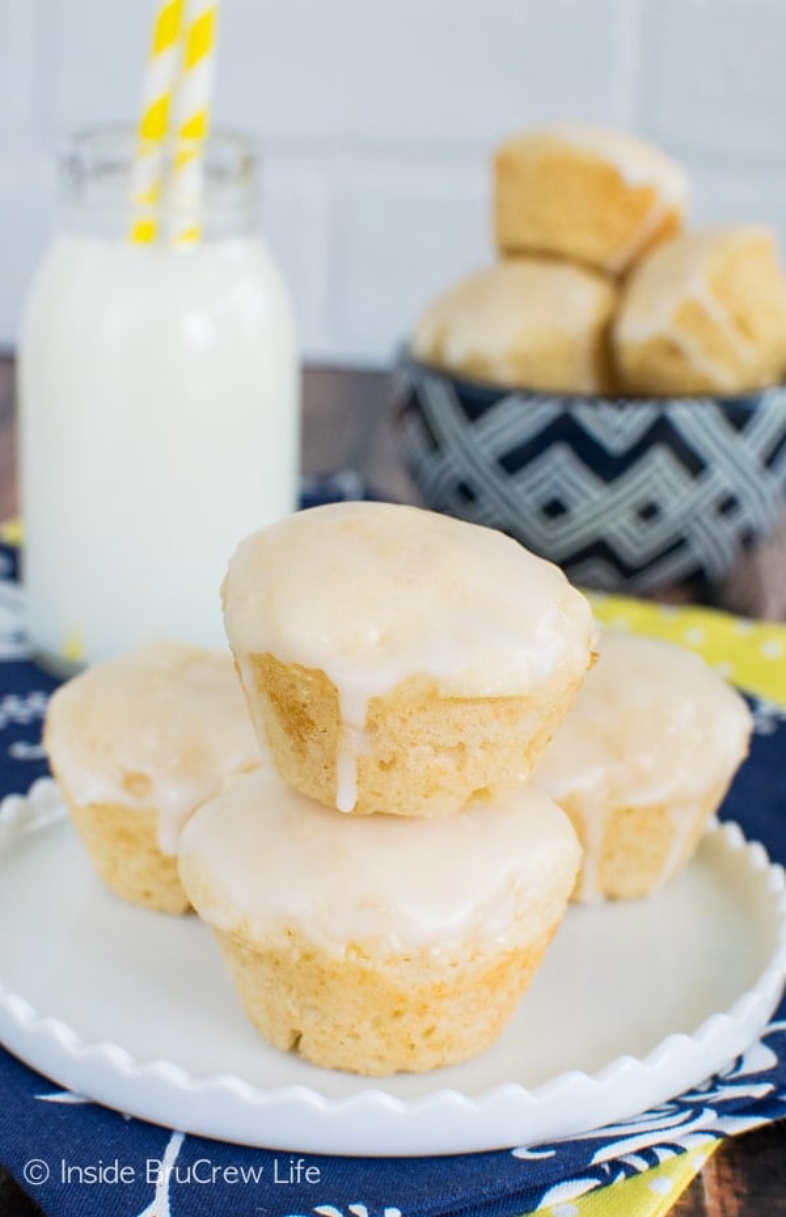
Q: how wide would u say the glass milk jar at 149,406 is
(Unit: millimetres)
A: 71 mm.
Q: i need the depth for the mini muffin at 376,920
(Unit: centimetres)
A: 43.0 cm.
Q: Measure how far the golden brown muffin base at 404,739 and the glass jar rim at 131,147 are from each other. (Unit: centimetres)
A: 24.8 cm.
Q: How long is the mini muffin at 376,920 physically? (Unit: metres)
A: 0.064 m.
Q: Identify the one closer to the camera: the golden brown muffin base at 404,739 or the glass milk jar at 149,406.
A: The golden brown muffin base.
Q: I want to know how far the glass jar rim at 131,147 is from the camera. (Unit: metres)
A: 0.621 m.
